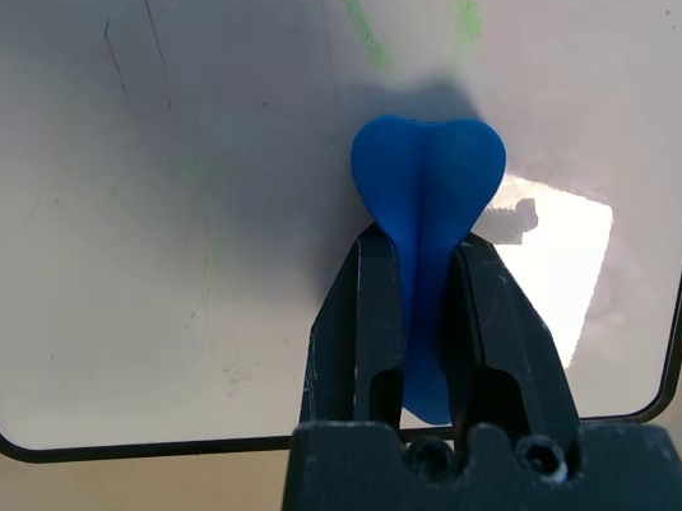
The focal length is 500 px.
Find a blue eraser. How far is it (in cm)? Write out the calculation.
Pixel: (426, 177)
Opposite edges: (420, 418), (430, 122)
Size in pixels = √((430 - 420)² + (418 - 122)²) = 296 px
Actual size ≈ 6.5 cm
Depth = focal length · actual size / size in pixels = 500 · 6.5 / 296 = 11.0 cm
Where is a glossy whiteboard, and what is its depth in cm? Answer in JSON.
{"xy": [188, 59], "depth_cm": 11.3}
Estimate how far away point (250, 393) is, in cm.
14.8
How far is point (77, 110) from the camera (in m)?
0.117
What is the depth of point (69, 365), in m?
0.142
